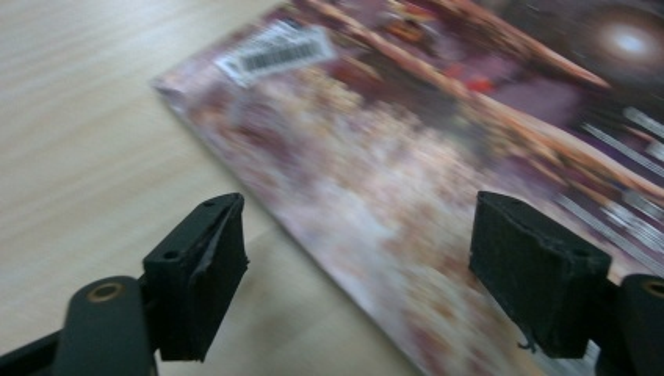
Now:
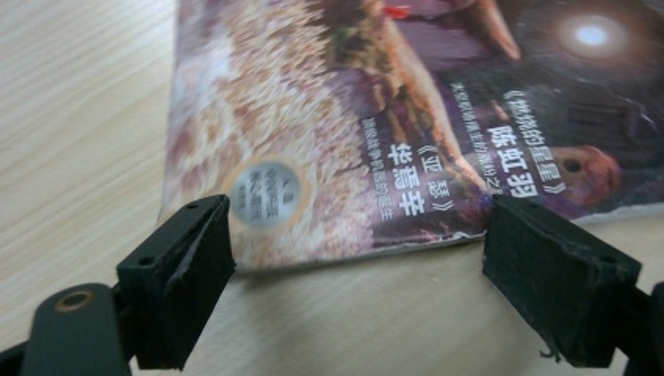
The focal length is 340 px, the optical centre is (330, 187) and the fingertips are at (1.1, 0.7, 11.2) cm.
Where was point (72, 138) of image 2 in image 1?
[41, 142]
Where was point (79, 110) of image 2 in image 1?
[50, 112]
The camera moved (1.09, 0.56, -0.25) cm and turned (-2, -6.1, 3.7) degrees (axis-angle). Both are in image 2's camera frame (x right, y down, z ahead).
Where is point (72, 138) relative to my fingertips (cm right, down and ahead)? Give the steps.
Same point in image 1: (41, 142)
Lens distortion: small
Corrected for the turn = (41, 142) rotated by (2, 6.1, -3.7) degrees = (95, 150)
Disparity in x = 95 - 72 = 23 px
Pixels from centre = 95 - 330 = -235 px
Depth = (focal length · move right - pixels from centre · move ahead) / disparity = (340 · 1.09 - (-235) · (-0.25)) / 23 = (370.6 - 58.75) / 23 = 311.85 / 23 = 13.6 cm
Right of the camera = (x - centre x) · depth / focal length = (72 - 330) · 13.6 / 340 = -10.3 cm
Down from the camera = (y - centre y) · depth / focal length = (138 - 187) · 13.6 / 340 = -2.0 cm
Offset = (right, down, depth) - fingertips = (-10.3, -2.0, 13.6) - (1.1, 0.7, 11.2) = (-11.4, -2.7, 2.4) cm
Between the fingers? no
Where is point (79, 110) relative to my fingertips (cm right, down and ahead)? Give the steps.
Same point in image 1: (50, 112)
Lens distortion: small
Corrected for the turn = (50, 112) rotated by (2, 6.1, -3.7) degrees = (100, 122)
Disparity in x = 100 - 79 = 21 px
Pixels from centre = 100 - 330 = -230 px
Depth = (focal length · move right - pixels from centre · move ahead) / disparity = (340 · 1.09 - (-230) · (-0.25)) / 21 = (370.6 - 57.5) / 21 = 313.1 / 21 = 14.9 cm
Right of the camera = (x - centre x) · depth / focal length = (79 - 330) · 14.9 / 340 = -11.0 cm
Down from the camera = (y - centre y) · depth / focal length = (110 - 187) · 14.9 / 340 = -3.4 cm
Offset = (right, down, depth) - fingertips = (-11.0, -3.4, 14.9) - (1.1, 0.7, 11.2) = (-12.1, -4.1, 3.7) cm
Between the fingers? no
